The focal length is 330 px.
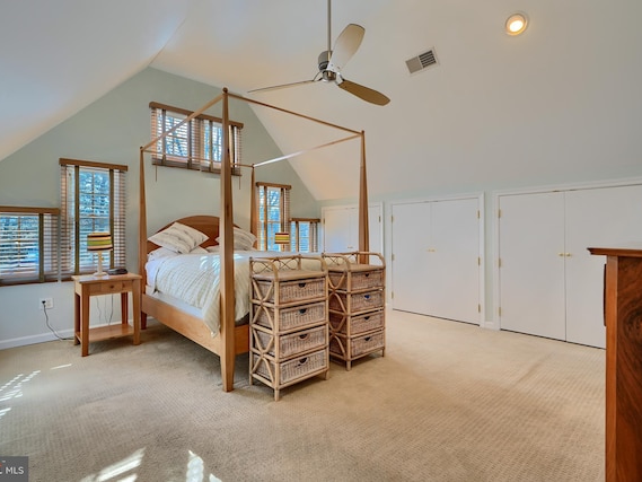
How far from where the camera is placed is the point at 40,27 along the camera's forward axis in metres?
1.42

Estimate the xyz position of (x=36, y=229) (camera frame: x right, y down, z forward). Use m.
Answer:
(-3.07, -0.12, 3.43)

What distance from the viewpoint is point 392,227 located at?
5225mm

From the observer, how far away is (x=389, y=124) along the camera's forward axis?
4221 millimetres

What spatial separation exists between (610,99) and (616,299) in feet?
9.36

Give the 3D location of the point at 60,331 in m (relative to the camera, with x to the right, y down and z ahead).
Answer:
(-2.96, 1.02, 3.62)

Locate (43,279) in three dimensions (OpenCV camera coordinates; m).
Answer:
(-3.03, 0.42, 3.47)

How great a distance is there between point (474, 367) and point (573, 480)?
1.37 metres

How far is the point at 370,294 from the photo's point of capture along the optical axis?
307 centimetres

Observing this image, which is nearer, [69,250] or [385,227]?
[69,250]

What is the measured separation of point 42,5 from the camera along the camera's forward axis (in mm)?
1279

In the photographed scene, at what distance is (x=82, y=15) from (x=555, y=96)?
366cm

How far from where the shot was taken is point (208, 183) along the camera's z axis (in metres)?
4.79

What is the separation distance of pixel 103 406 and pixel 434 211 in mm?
4308

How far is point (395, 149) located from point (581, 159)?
202cm

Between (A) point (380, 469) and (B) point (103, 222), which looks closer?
(A) point (380, 469)

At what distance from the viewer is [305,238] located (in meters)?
6.25

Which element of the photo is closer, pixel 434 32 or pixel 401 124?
pixel 434 32

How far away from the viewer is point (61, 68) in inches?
79.0

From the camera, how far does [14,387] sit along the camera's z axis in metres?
2.41

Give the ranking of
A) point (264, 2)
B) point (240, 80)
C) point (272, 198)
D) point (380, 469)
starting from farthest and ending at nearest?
1. point (272, 198)
2. point (240, 80)
3. point (264, 2)
4. point (380, 469)

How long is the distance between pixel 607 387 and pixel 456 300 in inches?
143

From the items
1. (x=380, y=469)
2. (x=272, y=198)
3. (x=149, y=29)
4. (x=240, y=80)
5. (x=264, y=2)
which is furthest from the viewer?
(x=272, y=198)
